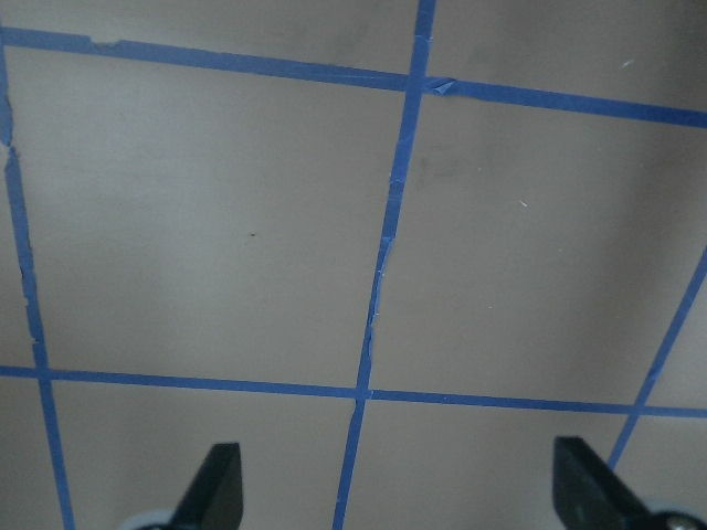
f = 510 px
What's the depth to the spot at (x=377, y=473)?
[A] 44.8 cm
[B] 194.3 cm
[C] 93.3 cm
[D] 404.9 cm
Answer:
A
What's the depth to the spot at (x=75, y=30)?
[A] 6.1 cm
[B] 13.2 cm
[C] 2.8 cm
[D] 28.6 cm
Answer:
D
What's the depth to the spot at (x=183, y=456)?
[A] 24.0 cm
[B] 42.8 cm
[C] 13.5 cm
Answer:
B
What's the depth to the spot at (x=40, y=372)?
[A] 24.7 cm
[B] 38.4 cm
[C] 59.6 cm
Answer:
B
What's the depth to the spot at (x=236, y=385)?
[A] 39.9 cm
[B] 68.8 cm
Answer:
A
